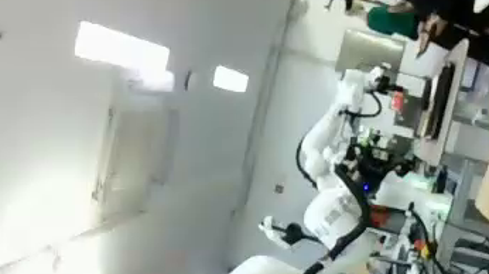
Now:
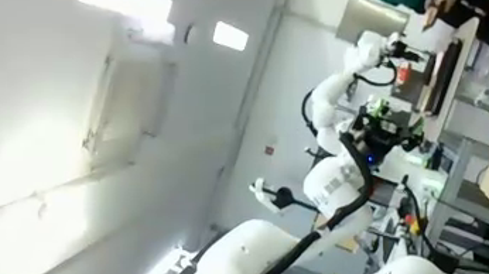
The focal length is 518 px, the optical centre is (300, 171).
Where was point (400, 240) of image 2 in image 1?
[412, 266]
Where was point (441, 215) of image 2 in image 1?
[450, 237]
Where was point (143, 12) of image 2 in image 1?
[141, 62]
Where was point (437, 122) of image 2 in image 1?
[437, 145]
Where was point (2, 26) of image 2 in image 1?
[3, 85]
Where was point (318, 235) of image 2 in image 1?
[321, 265]
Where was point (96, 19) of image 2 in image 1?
[96, 72]
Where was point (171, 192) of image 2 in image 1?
[184, 238]
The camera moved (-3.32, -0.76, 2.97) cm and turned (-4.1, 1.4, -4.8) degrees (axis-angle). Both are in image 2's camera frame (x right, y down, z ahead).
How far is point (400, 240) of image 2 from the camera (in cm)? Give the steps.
In image 1: (412, 266)
Lens distortion: small
Without the rotation = (412, 266) rotated by (4.1, -1.4, 4.8) degrees = (391, 236)
Disparity in x = 391 − 400 = -9 px, too small to triangulate
Estimated depth ≈ 263.0 cm
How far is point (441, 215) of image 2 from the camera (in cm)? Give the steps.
In image 1: (450, 237)
Lens distortion: too large to triangulate
Estimated depth ≈ 233.7 cm
